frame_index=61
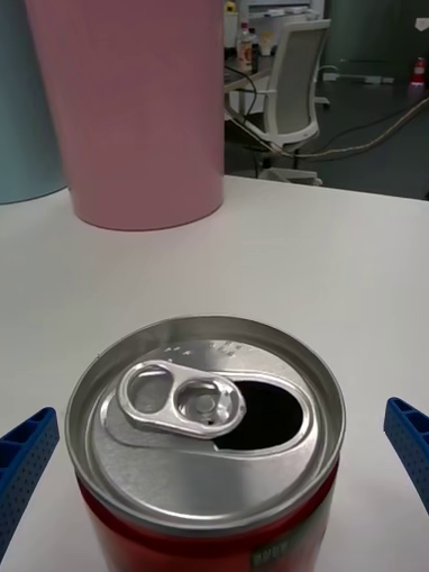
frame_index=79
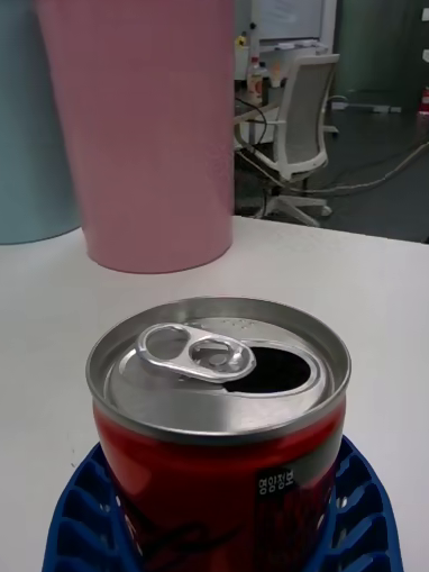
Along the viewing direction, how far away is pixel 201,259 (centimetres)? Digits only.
40.4
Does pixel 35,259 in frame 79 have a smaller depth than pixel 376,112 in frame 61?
Yes
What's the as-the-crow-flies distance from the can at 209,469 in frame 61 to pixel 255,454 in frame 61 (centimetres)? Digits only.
0.8
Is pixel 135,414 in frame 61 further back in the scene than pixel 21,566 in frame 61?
No
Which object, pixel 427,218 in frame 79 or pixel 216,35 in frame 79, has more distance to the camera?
pixel 427,218 in frame 79
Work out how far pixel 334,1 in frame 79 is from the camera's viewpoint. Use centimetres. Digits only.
592.5
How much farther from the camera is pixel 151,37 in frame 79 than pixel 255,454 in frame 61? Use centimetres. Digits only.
22.7
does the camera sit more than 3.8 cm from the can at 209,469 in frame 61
Yes
